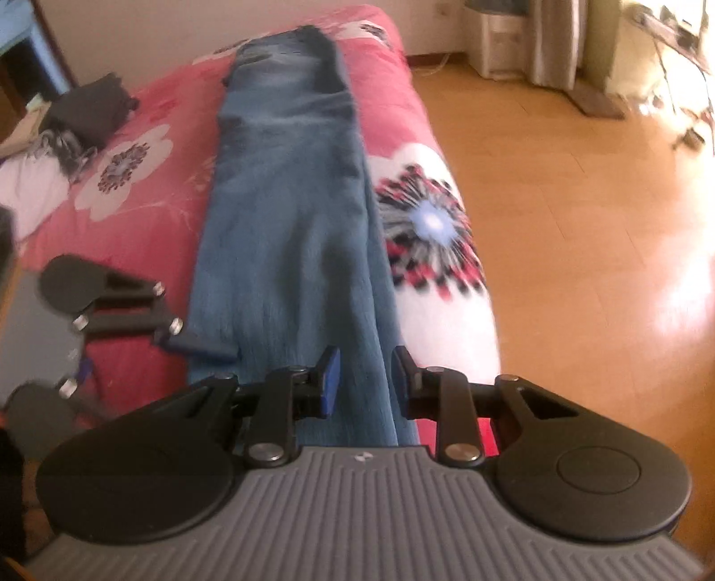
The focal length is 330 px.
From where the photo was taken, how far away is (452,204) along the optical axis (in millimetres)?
272

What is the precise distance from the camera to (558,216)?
33.47 inches

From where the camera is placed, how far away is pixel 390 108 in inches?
13.67

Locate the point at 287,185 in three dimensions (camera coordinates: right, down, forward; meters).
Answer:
(-0.069, -0.090, 0.287)

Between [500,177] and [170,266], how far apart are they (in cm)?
99.0

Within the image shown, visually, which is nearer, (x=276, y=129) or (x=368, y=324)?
(x=368, y=324)

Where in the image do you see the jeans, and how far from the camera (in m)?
(286, 201), 0.274 m

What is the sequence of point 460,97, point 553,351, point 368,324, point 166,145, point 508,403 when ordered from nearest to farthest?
point 508,403, point 368,324, point 166,145, point 553,351, point 460,97

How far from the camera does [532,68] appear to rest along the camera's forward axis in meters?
1.142

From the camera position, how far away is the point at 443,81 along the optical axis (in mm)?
1395

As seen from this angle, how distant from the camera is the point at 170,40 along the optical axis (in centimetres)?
124.0

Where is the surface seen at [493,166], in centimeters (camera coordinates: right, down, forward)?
(43.1, -39.3, 100.5)

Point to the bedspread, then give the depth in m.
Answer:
[148, 214], 0.340 m

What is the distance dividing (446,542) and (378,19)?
965 mm

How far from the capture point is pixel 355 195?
254mm

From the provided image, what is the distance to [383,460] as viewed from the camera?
56 millimetres

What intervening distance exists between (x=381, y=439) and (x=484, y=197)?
0.925 metres

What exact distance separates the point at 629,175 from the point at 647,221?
0.227 m

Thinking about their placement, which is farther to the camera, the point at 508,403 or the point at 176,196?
the point at 176,196
